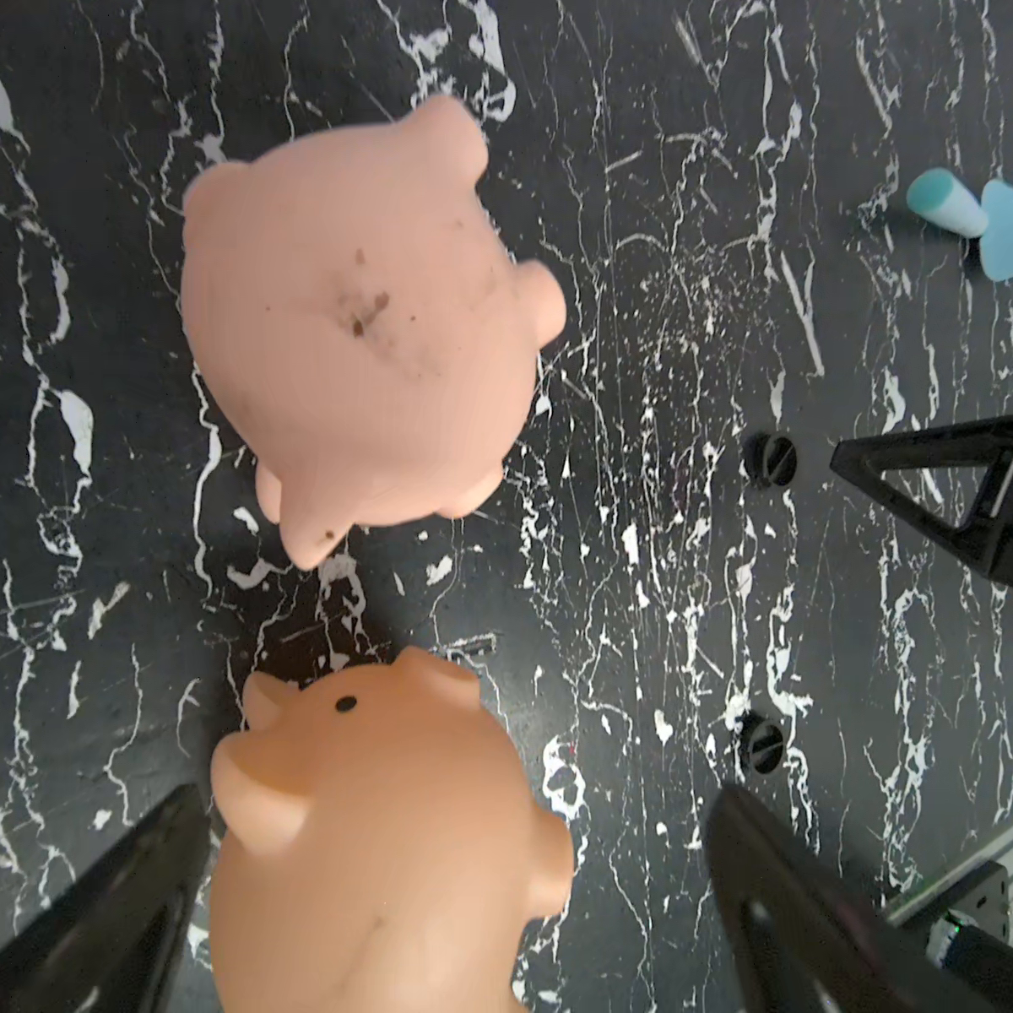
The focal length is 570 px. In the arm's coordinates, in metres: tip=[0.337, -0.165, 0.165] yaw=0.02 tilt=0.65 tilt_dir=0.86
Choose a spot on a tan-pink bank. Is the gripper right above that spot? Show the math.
Tan-pink bank: at (365, 322)
Going straight down, the gripper lands at: (295, 629)
Gap right in the picture ≈ -0.001 m
Gap up in the picture ≈ 0.091 m
Picture right, in the arm's axes = (cos(yaw), sin(yaw)) = (cos(0.02), sin(0.02)) = (1.000, 0.020)
Picture up, in the arm's axes = (-sin(yaw), cos(yaw)) = (-0.020, 1.000)
Move = gap right × picture right + gap up × picture up = -0.001 × (1.000, 0.020) + 0.091 × (-0.020, 1.000) = (-0.003, 0.091) m
Target = tip + move = (0.337, -0.165) + (-0.003, 0.091) = (0.334, -0.074) m
Distance to move = √((-0.003)² + 0.091²) = 0.091 m
Lined up (within 0.02 m)? 0.091 ≥ 0.02, so no
